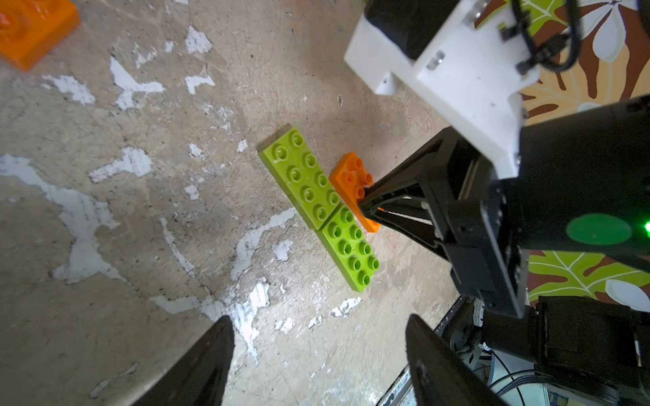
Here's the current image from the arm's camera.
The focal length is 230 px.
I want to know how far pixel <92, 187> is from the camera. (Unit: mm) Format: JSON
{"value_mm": 100}

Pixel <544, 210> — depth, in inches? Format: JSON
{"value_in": 3.7}

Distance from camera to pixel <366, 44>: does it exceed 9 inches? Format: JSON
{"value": false}

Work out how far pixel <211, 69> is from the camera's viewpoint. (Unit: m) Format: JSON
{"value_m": 0.135}

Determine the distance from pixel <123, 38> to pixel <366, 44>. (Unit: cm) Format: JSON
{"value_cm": 11.8}

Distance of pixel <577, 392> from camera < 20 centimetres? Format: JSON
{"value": false}

